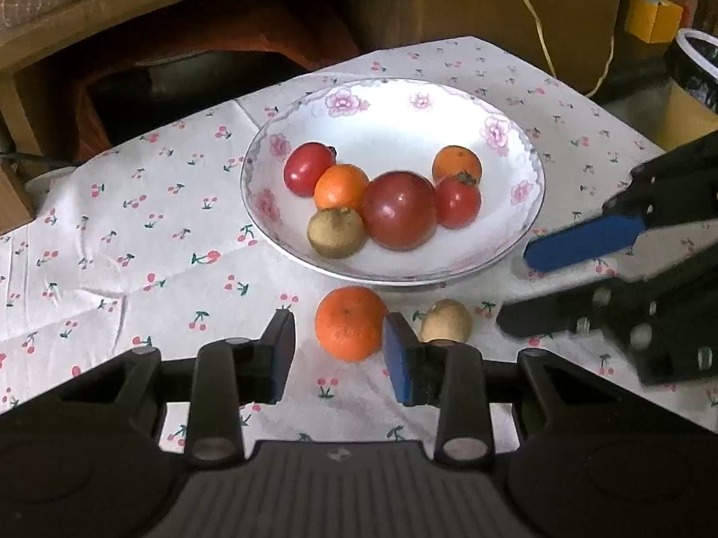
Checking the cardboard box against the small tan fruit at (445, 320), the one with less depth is the small tan fruit.
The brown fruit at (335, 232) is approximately 31 mm in width.
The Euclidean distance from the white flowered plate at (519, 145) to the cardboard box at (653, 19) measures 978 mm.
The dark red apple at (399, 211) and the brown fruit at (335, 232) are 35 mm apart.
